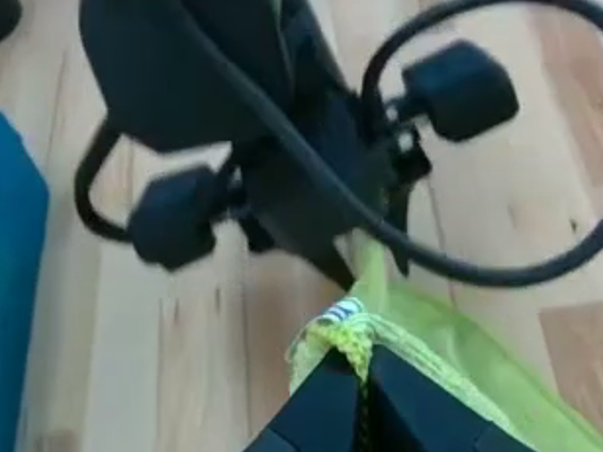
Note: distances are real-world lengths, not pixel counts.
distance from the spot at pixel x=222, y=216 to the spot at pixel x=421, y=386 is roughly 0.227 metres
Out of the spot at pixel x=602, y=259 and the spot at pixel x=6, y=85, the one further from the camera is the spot at pixel x=6, y=85.
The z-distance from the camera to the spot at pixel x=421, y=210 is 0.394 metres.
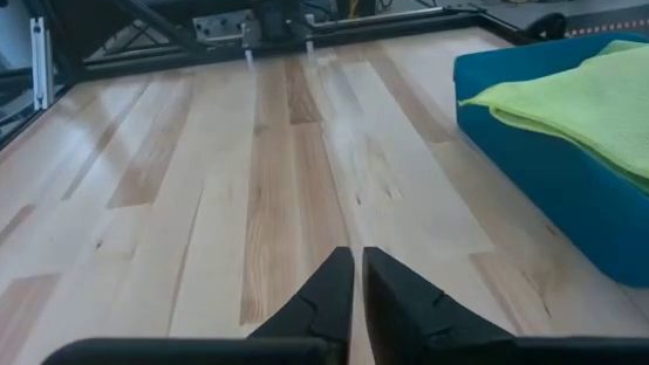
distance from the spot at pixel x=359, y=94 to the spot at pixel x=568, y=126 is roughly 0.293 metres
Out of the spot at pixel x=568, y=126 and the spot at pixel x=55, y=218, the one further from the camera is the spot at pixel x=55, y=218.
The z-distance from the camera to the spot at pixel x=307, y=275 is 0.255 metres.
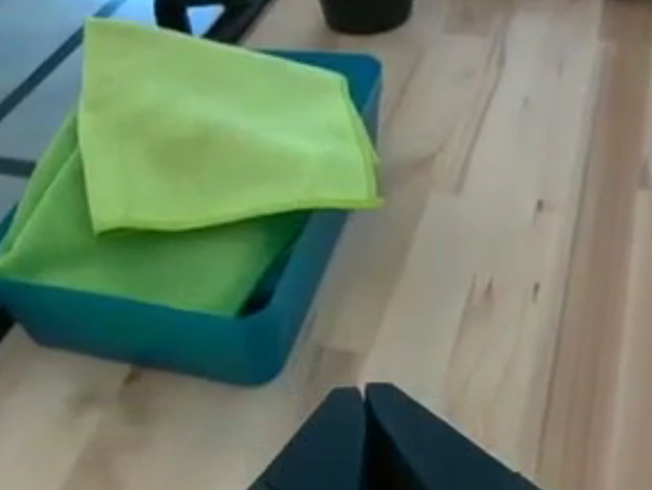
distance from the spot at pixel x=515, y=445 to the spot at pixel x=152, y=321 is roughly 0.195 metres
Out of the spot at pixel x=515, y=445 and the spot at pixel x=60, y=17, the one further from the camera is the spot at pixel x=60, y=17.
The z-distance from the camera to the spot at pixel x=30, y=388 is 0.423 metres.
